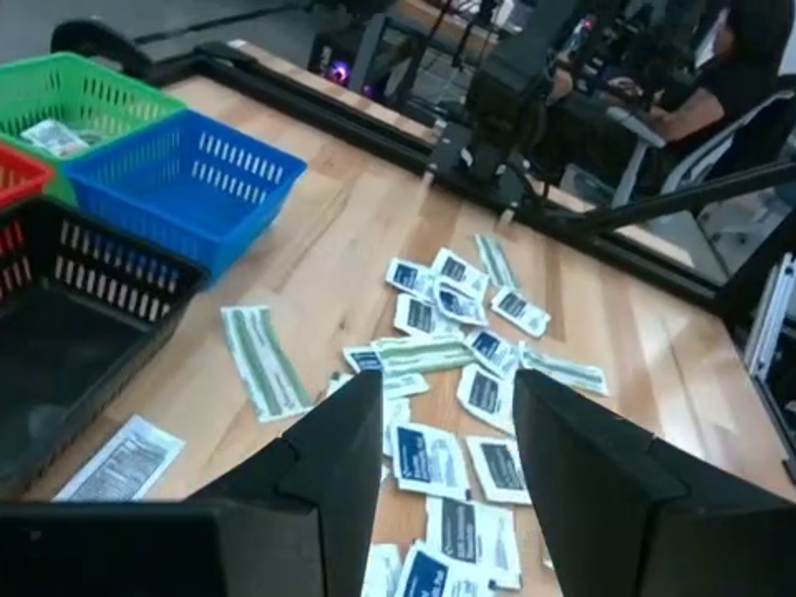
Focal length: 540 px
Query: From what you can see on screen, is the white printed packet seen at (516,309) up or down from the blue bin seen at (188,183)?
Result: Down
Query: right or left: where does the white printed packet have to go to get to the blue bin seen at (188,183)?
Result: Left
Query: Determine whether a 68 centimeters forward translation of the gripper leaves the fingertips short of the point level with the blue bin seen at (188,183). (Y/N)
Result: N
